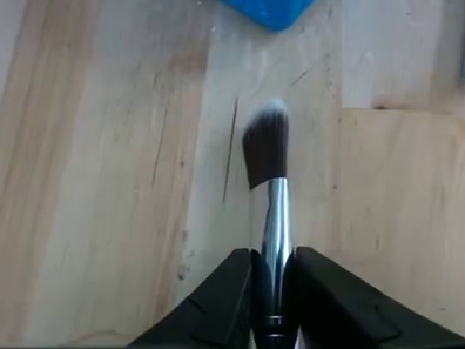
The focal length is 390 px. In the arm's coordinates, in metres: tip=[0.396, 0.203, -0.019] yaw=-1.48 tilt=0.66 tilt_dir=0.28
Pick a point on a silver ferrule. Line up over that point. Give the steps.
Silver ferrule: pixel (276, 272)
Where the gripper would land: (278, 273)
Gap right in the picture: about 0.001 m
Gap up in the picture: about -0.002 m
Picture right, in the arm's axes = (cos(yaw), sin(yaw)) = (cos(-1.48), sin(-1.48)) = (0.091, -0.996)
Picture up, in the arm's axes = (-sin(yaw), cos(yaw)) = (0.996, 0.091)
Move = gap right * picture right + gap up * picture up = 0.001 * (0.091, -0.996) + (-0.002) * (0.996, 0.091) = (-0.002, -0.001) m
Goal = tip + move = (0.396, 0.203) + (-0.002, -0.001) = (0.394, 0.202) m
Distance to move = sqrt((-0.002)^2 + (-0.001)^2) = 0.002 m
Already lined up (within 0.02 m)? 0.002 < 0.02, so yes
